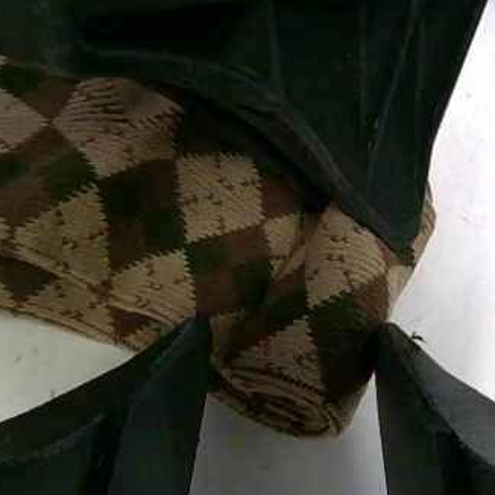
Along the tool axis, the fabric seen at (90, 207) sits beyond the tool tip by 2.4 cm.
The lateral shift required before the jaws line up with the fabric is 5.1 cm to the left.
